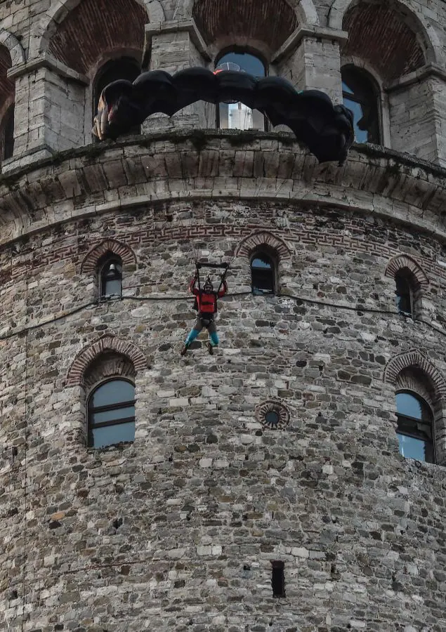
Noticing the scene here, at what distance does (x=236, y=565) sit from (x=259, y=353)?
3304 millimetres

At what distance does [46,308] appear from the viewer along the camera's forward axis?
28.4 meters

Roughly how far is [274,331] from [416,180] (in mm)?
3708

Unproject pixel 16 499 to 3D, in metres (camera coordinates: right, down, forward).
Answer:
(-2.90, 2.58, 26.84)

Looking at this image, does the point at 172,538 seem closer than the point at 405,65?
Yes

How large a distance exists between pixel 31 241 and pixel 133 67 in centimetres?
395

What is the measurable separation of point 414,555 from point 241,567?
2524 millimetres

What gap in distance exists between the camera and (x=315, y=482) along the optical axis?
26125 mm

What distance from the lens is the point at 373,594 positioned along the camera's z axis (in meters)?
25.5

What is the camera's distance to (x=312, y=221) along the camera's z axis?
28688mm

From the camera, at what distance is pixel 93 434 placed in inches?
1073

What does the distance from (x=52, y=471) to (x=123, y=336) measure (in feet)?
7.35

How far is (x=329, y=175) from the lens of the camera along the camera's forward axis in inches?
1137

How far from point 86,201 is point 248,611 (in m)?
7.34

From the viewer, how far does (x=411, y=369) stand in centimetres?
2802

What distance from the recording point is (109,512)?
26.0 m

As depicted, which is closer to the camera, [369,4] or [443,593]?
[443,593]

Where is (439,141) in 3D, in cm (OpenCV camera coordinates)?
(348, -281, 3073)

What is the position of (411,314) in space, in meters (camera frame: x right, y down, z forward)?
(2.82, -0.02, 28.61)

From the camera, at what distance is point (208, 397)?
26641mm
